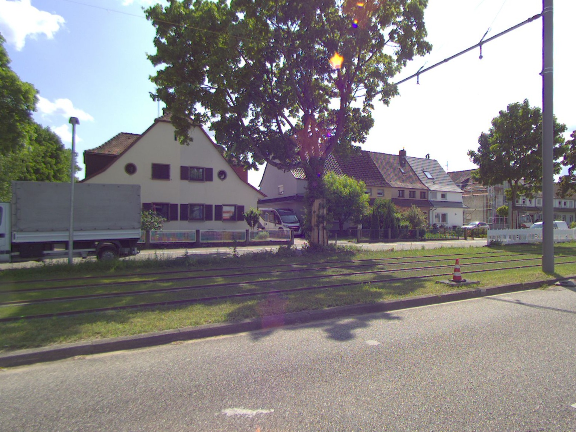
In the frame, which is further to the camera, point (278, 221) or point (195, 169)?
point (278, 221)

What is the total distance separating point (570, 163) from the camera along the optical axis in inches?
1383

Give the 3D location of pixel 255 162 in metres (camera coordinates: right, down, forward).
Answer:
(-2.02, -3.19, 23.22)

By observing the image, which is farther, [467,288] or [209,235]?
[209,235]

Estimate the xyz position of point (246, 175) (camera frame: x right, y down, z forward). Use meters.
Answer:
(-3.61, -3.40, 32.71)

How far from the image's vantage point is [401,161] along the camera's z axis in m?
49.3

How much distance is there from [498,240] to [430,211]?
2426cm

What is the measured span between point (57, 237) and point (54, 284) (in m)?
4.58

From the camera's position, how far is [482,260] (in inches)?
537

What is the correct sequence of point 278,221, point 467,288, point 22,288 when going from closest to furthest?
point 467,288
point 22,288
point 278,221

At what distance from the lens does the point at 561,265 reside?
1140cm

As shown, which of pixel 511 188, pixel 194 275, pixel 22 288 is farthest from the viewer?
pixel 511 188

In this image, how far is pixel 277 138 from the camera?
16250mm

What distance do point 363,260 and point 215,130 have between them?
30.7 ft

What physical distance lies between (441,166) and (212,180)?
1435 inches

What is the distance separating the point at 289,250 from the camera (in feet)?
50.4

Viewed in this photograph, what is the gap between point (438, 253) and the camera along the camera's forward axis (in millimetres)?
16605

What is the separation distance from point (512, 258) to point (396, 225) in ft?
62.9

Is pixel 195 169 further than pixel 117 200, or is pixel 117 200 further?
pixel 195 169

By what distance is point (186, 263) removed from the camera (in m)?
12.8

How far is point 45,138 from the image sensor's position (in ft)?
130

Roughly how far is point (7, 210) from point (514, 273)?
1529cm

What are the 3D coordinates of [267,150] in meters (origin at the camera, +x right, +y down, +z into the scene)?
(-0.93, -2.91, 17.12)
